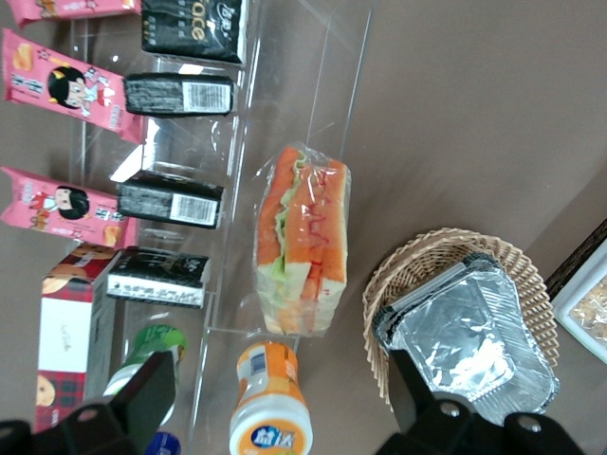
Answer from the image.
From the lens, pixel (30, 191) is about thirteen inches away.
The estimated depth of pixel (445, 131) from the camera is seventeen inches.
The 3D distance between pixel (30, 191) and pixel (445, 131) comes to seventeen inches.
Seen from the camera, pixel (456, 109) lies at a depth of seventeen inches.
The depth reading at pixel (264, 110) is sixteen inches.
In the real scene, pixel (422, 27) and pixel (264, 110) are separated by eight inches, point to point.
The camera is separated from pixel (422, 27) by fifteen inches.
